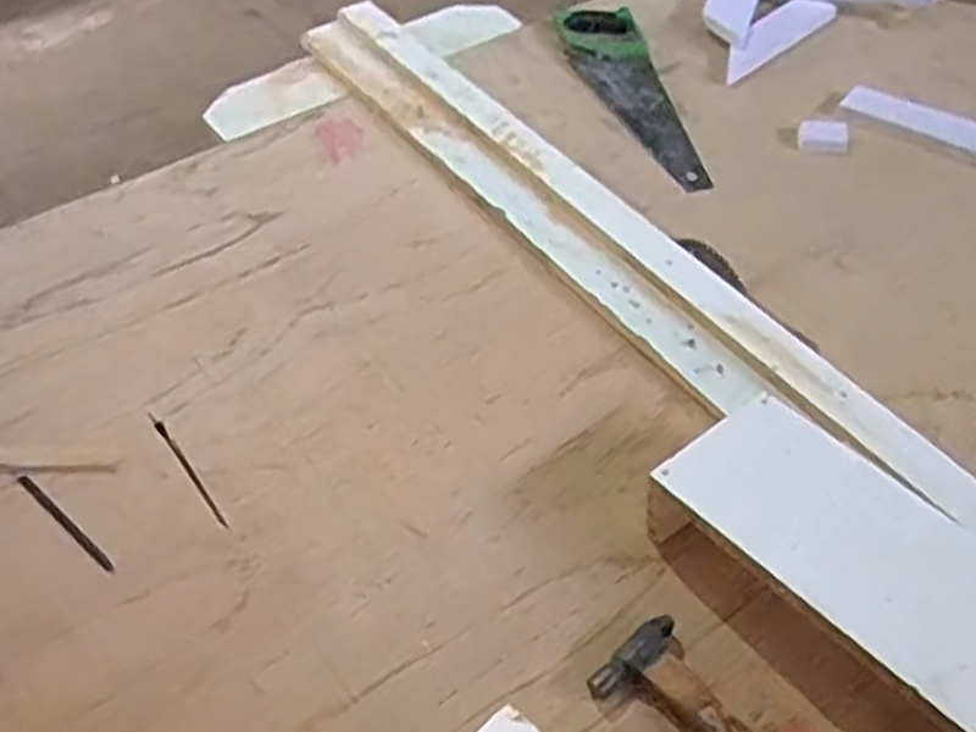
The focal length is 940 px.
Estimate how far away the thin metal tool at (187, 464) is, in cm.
93.7
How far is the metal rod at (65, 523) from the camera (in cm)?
89.4
